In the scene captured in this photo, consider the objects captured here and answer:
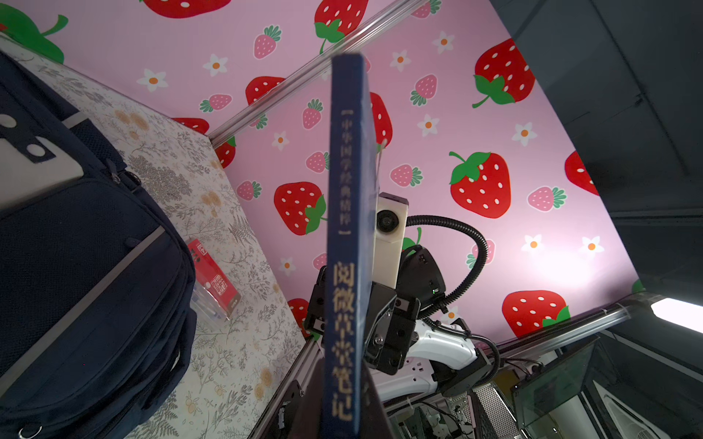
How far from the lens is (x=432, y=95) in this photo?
2.426 feet

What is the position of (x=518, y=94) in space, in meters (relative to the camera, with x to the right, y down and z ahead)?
(0.500, -0.359, 0.695)

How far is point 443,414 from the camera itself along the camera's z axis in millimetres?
69

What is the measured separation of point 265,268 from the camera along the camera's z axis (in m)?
0.758

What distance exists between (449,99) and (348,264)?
0.829 metres

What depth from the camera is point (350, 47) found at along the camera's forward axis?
772 millimetres

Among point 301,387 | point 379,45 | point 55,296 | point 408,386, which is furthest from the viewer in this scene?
point 379,45

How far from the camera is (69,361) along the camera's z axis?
8.77 inches

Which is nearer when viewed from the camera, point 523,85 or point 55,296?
point 55,296

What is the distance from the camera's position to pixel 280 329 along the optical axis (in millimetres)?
677

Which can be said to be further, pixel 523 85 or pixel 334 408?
pixel 523 85

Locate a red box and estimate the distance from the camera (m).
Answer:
(215,281), 0.527 m

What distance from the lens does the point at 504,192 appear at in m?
0.711

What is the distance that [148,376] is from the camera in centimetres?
27.6

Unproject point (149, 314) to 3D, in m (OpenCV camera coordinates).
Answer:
(-0.226, 0.092, 0.288)

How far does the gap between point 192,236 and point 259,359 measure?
295 millimetres

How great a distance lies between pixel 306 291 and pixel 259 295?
0.198 meters

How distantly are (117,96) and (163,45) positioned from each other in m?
0.143
